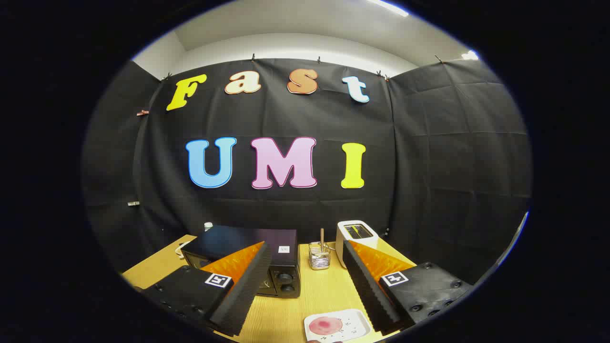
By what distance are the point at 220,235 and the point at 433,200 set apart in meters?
1.09

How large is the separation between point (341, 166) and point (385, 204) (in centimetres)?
46.7

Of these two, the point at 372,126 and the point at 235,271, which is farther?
the point at 372,126

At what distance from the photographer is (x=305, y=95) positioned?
889mm

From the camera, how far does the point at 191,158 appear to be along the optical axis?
74.5 cm

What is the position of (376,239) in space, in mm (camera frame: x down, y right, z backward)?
(246, 236, -470)

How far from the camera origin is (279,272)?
0.966ft

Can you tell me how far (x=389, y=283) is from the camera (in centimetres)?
5.5

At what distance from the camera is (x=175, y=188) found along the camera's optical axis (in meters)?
0.71

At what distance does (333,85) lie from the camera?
92.7 centimetres

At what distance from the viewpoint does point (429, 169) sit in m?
0.75

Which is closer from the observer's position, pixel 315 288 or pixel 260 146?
pixel 315 288

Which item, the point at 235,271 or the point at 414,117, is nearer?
the point at 235,271

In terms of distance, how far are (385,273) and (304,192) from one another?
824 mm

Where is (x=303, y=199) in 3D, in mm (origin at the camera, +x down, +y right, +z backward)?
(143, -33, -893)

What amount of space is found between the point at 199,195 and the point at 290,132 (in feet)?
2.30

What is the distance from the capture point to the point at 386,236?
103.3cm

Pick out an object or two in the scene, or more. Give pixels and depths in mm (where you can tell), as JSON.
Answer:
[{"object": "small white-capped bottle", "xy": [208, 226]}, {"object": "wooden table", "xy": [305, 295]}, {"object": "small white tray", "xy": [355, 321]}, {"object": "black toaster oven", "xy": [278, 239], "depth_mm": 450}, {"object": "stick", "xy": [322, 238], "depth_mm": 613}, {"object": "white pop-up toaster", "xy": [356, 238]}]
